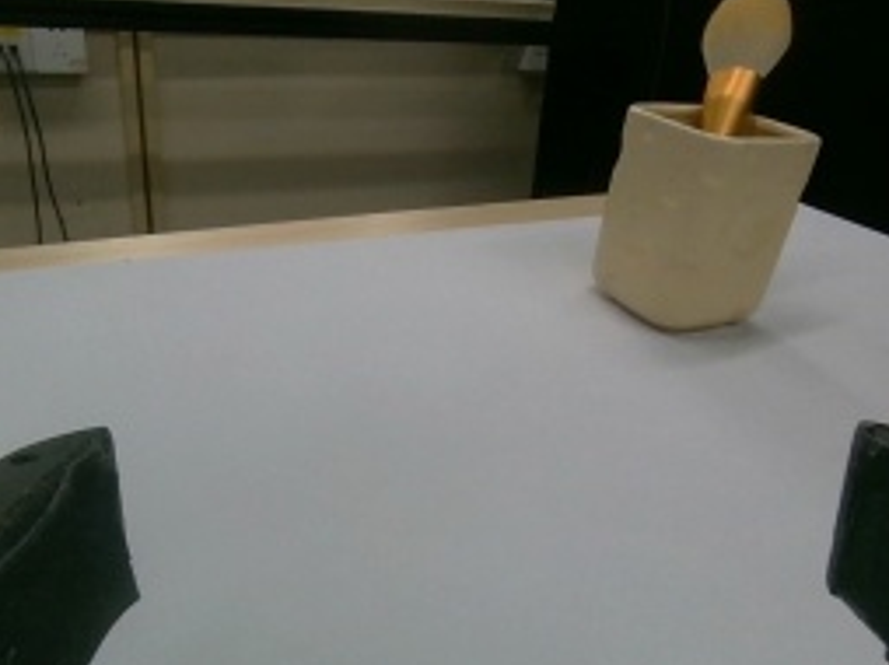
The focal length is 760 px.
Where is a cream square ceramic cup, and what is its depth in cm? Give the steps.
Location: (705, 187)
Opposite edges: (674, 327), (721, 137)
Apparent span = √((721 - 674)² + (327 - 137)²) = 196 px
Actual span ≈ 10.2 cm
Depth = focal length · actual span / apparent span = 760 · 10.2 / 196 = 39.6 cm
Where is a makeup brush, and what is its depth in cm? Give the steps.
Location: (750, 26)
Opposite edges: (704, 59), (774, 62)
Apparent span = √((774 - 704)² + (62 - 59)²) = 70 px
Actual span ≈ 3.5 cm
Depth = focal length · actual span / apparent span = 760 · 3.5 / 70 = 38.0 cm
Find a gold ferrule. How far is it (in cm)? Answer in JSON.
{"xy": [729, 96], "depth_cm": 40.0}
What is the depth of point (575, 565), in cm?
26.2
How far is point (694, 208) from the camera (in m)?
0.39
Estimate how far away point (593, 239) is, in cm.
55.1
